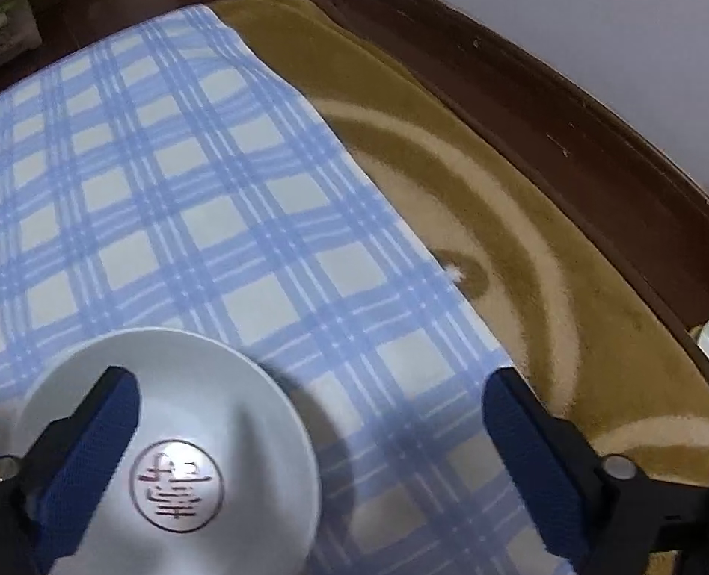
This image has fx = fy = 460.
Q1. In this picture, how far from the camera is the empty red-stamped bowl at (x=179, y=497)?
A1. Measured from the camera, the empty red-stamped bowl at (x=179, y=497) is 16.6 cm away.

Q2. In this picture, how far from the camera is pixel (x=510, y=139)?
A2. Measured from the camera, pixel (x=510, y=139) is 89.0 cm away.

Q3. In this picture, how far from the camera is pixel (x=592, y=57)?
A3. Measured from the camera, pixel (x=592, y=57) is 75.7 cm away.

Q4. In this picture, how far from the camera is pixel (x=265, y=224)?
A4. Measured from the camera, pixel (x=265, y=224) is 23.7 cm away.

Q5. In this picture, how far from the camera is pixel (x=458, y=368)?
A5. Measured from the camera, pixel (x=458, y=368) is 20.8 cm away.

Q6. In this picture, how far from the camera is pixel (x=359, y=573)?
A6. Measured from the camera, pixel (x=359, y=573) is 15.8 cm away.

